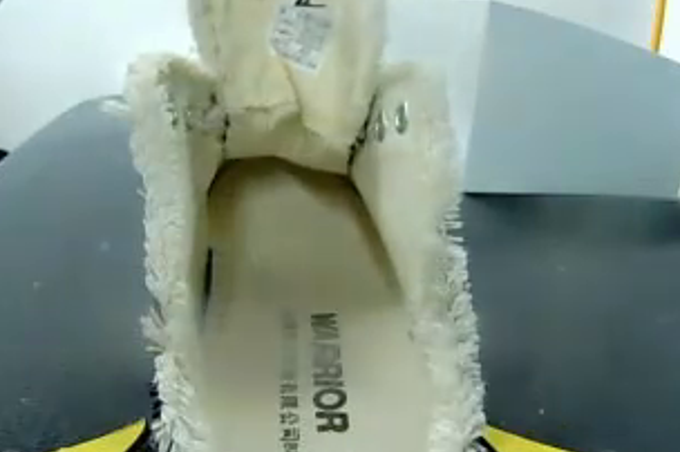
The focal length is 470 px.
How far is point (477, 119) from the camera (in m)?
0.303
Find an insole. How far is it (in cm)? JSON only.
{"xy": [318, 406], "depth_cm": 12.2}
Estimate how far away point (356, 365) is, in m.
0.133
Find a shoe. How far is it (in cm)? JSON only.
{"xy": [314, 316], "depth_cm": 14.9}
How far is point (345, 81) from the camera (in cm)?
15.3
